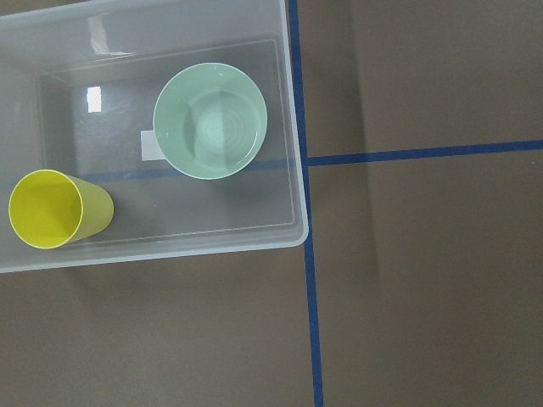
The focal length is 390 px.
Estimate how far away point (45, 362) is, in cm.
46.8
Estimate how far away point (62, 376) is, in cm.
46.5
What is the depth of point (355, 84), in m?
0.438
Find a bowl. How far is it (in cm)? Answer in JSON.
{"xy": [209, 118], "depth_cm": 45.3}
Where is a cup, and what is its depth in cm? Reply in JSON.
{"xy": [57, 209], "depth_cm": 44.1}
